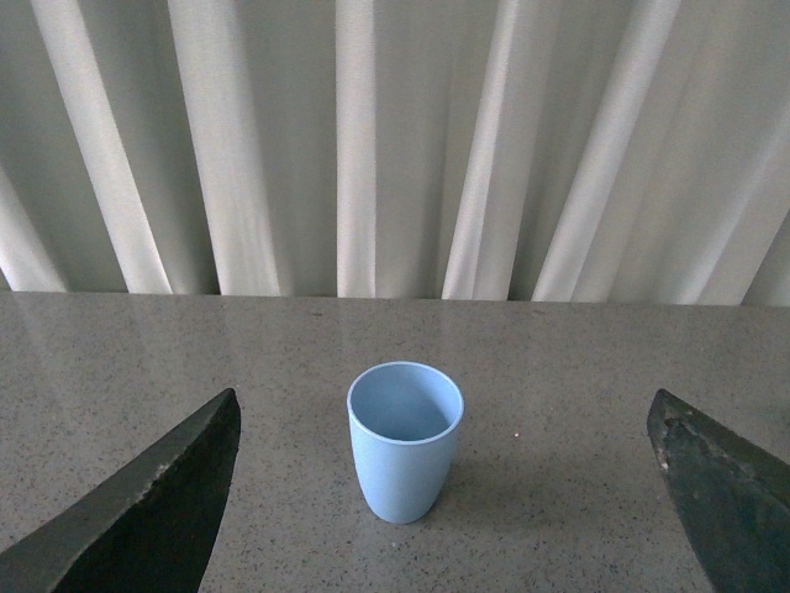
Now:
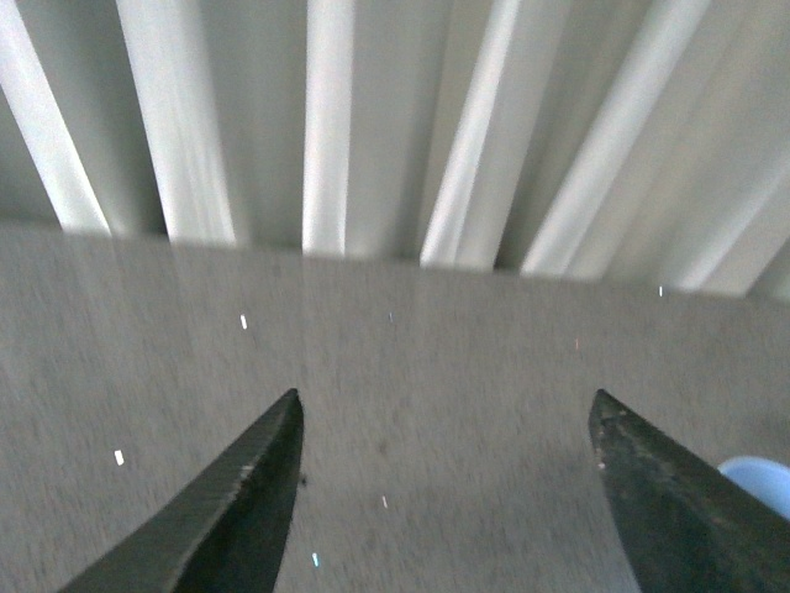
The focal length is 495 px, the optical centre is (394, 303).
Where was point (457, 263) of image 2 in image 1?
[475, 298]
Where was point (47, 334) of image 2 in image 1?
[131, 378]
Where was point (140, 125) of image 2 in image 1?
[197, 202]
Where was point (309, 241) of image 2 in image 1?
[344, 286]
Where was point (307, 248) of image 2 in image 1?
[343, 293]
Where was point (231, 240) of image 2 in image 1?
[276, 291]
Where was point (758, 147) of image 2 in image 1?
[724, 173]
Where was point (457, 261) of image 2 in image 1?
[474, 296]
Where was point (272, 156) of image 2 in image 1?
[309, 217]
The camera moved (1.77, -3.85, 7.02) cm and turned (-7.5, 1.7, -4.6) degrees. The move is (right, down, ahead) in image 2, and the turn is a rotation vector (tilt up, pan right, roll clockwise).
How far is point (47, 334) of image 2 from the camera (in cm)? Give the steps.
In image 1: (131, 378)
Lens distortion: small
With the camera's turn undone = (131, 378) rotated by (7.5, -1.7, 4.6) degrees = (112, 291)
Disparity in x = 112 - 47 = 65 px
Pixels from centre = 112 - 394 = -282 px
Depth = (focal length × move right - pixels from centre × move ahead) / disparity = (495 × 1.77 - (-282) × 7.02) / 65 = (876.15 - (-1979.64)) / 65 = 2855.79 / 65 = 43.9 cm
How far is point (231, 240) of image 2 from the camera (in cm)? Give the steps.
In image 1: (276, 291)
Lens distortion: small
With the camera's turn undone = (276, 291) rotated by (7.5, -1.7, 4.6) degrees = (263, 215)
Disparity in x = 263 - 231 = 32 px
Pixels from centre = 263 - 394 = -131 px
Depth = (focal length × move right - pixels from centre × move ahead) / disparity = (495 × 1.77 - (-131) × 7.02) / 32 = (876.15 - (-919.62)) / 32 = 1795.77 / 32 = 56.1 cm
